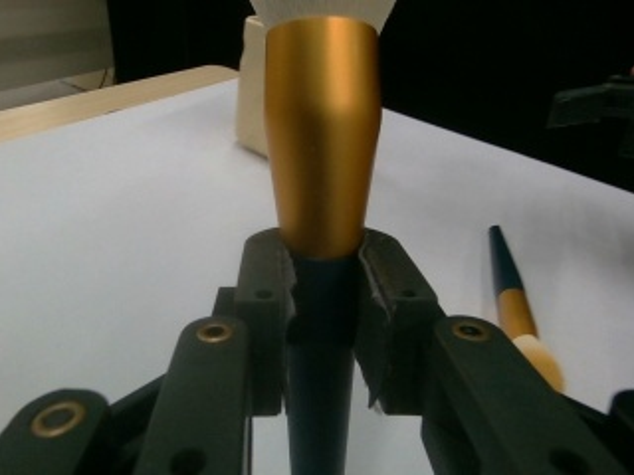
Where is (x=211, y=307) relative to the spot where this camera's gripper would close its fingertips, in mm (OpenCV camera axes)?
(-57, 31, 118)

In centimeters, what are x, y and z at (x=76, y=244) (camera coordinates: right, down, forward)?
(-14.5, 0.4, 24.7)

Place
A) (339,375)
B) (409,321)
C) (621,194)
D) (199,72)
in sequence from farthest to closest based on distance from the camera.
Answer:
(199,72), (621,194), (339,375), (409,321)

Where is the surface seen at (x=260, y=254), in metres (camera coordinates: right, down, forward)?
(-0.011, 0.003, 0.083)

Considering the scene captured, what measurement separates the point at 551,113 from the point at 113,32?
1231mm

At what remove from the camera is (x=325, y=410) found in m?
0.089

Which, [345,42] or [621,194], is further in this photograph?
[621,194]

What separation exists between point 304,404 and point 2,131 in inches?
16.63

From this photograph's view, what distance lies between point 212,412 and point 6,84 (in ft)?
5.626

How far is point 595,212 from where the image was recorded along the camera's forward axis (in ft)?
1.449

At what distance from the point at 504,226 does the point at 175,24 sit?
1249mm

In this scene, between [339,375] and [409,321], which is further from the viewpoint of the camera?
[339,375]

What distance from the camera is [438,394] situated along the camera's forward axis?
62 millimetres

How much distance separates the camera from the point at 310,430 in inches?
3.56

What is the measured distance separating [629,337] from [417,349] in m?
0.298

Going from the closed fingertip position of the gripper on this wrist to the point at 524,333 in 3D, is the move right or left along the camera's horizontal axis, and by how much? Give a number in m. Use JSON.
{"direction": "right", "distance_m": 0.114}

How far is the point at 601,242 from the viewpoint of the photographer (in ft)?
1.301

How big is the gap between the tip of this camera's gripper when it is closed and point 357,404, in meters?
0.120

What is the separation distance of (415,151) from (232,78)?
29.1cm

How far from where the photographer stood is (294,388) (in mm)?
88

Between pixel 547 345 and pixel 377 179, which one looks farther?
pixel 377 179

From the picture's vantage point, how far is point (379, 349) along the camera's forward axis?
71mm

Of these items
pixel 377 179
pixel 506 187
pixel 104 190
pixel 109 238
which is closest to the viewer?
pixel 109 238

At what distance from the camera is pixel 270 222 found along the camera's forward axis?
0.309 metres

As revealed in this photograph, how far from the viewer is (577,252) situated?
0.372m

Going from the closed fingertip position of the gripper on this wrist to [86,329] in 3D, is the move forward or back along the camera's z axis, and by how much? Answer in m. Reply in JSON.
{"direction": "forward", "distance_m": 0.088}

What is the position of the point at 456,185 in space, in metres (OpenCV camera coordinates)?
(0.132, -0.050, 0.426)
